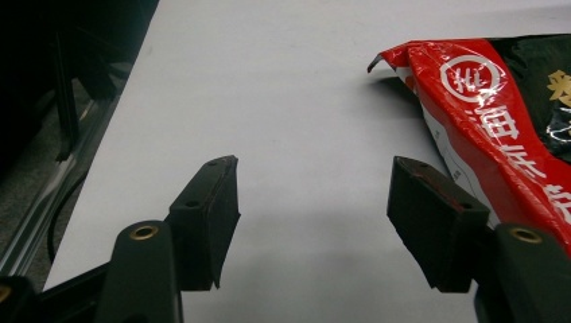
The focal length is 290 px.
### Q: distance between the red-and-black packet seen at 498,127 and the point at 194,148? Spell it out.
one hundred forty-two millimetres

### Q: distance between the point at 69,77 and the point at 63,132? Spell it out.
two hundred ten millimetres

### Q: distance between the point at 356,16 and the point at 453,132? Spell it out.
one hundred sixty-seven millimetres

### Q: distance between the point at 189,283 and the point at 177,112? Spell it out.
one hundred twenty-four millimetres

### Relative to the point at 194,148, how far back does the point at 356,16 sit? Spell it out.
ninety-two millimetres

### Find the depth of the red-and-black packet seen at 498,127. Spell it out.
one hundred twenty-two millimetres

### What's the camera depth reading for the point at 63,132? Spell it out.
one thousand twenty-eight millimetres

